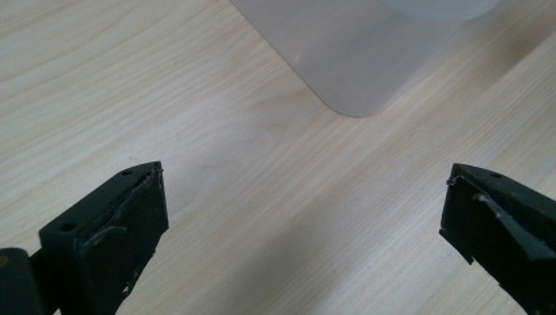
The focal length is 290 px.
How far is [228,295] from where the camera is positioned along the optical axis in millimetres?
151

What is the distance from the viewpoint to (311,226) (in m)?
0.165

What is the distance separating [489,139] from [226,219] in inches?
7.14

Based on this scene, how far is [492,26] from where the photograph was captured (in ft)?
0.735

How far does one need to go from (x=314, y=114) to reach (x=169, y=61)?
105mm

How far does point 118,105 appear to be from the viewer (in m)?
0.181

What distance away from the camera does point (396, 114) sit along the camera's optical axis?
7.56 inches

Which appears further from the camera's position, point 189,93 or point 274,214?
point 189,93

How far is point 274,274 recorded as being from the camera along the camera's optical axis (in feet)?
0.510

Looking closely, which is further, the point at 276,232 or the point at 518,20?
the point at 518,20

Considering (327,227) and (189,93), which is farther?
(189,93)

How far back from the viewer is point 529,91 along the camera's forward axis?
20.6 centimetres

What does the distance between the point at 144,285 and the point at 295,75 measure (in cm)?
15.6

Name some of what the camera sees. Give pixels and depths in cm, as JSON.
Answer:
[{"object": "box", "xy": [366, 59], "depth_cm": 20.5}]

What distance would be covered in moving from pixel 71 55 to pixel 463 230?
0.239 metres

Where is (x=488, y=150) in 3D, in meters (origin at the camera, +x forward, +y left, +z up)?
(0.188, -0.140, 0.005)

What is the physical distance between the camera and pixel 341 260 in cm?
16.0

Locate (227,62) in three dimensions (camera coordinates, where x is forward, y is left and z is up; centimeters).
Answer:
(19.6, 3.5, 6.6)
